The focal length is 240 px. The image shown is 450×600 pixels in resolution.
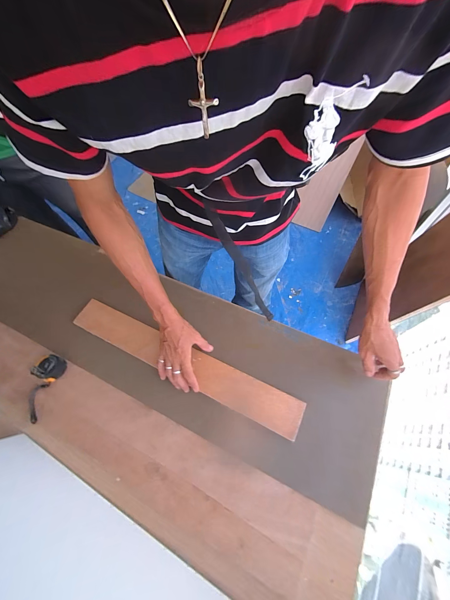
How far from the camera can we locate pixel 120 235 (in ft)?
1.37

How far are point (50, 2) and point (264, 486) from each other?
66.2cm

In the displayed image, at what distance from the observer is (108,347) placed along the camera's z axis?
727mm

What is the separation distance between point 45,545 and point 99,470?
192 mm

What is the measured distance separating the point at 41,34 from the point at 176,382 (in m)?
0.52

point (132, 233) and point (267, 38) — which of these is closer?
point (267, 38)

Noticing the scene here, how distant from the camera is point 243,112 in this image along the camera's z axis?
20.1 cm

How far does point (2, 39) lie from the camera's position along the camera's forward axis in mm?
165

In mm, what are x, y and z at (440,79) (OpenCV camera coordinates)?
(169, -173, 189)

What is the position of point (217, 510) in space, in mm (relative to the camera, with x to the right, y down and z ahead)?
(-14, 396, 455)

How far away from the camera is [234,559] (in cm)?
42.7

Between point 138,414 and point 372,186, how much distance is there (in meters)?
0.62

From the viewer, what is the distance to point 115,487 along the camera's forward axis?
0.48 metres

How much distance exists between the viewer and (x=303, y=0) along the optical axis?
5.45 inches

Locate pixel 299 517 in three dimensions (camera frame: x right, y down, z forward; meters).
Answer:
(0.137, 0.400, 0.444)

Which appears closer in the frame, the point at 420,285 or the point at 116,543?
the point at 116,543

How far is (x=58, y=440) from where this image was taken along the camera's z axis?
1.696 feet

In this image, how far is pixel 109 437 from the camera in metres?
0.53

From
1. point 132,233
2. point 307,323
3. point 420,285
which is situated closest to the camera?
point 132,233

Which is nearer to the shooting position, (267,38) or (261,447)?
(267,38)

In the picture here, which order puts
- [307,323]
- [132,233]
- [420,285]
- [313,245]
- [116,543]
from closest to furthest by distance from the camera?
[132,233] → [116,543] → [420,285] → [307,323] → [313,245]

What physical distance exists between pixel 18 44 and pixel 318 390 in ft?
2.11

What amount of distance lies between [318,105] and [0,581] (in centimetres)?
84.6
